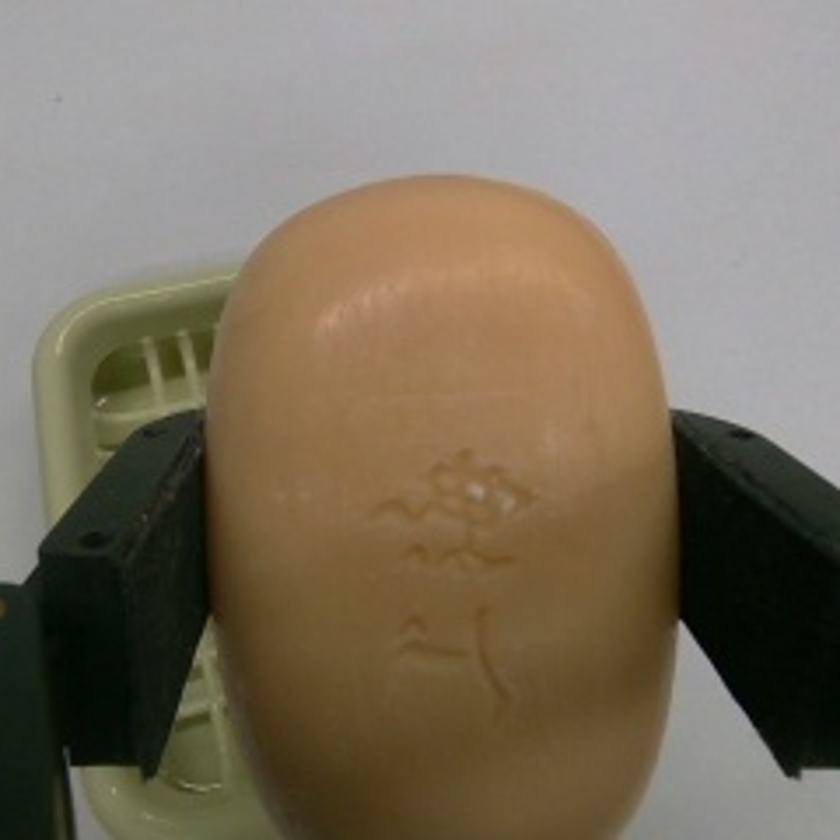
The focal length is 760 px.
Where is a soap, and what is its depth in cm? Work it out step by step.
Location: (442, 474)
Edges: (211, 507), (673, 507)
Size in the image = 673 - 211 = 462 px
True size: about 5.2 cm
Depth = focal length * true size / size in the image = 760 * 5.2 / 462 = 8.6 cm
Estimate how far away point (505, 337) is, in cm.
7.9
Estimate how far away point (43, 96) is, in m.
0.232
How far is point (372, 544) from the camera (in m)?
0.079
